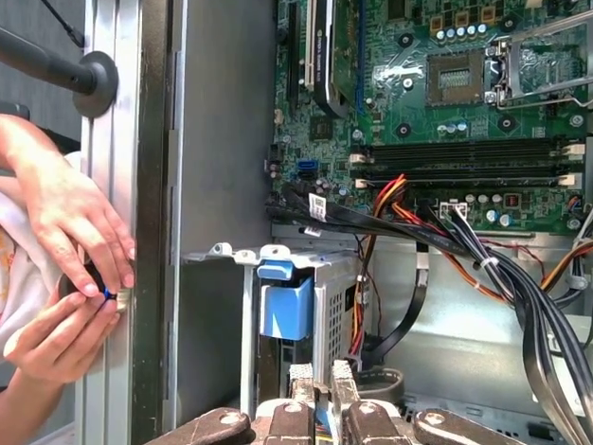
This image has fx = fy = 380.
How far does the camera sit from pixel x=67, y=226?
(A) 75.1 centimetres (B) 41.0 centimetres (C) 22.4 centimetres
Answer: (B)
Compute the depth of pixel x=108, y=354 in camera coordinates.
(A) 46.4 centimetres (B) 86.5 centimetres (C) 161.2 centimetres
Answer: (A)
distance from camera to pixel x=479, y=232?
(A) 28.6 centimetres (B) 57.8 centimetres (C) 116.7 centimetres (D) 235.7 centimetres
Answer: (A)
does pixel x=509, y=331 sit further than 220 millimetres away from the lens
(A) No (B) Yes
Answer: (B)
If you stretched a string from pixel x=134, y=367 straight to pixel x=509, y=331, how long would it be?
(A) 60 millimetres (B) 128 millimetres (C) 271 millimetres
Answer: (C)
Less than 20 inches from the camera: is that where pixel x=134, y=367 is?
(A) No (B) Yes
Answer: (B)
